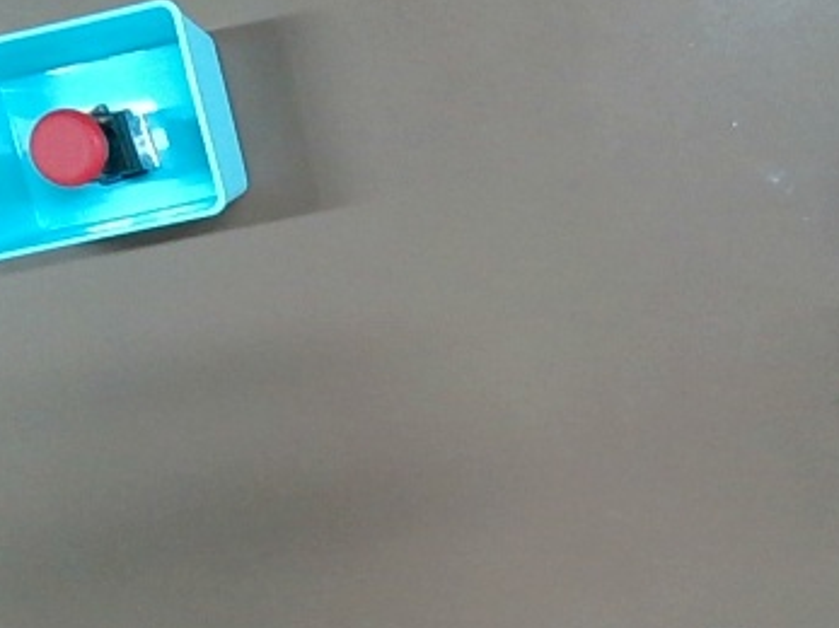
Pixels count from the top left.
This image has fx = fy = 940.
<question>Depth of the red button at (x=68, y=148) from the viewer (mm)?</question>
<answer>Its depth is about 462 millimetres.</answer>
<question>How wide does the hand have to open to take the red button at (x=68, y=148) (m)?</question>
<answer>The red button at (x=68, y=148): about 0.04 metres.</answer>
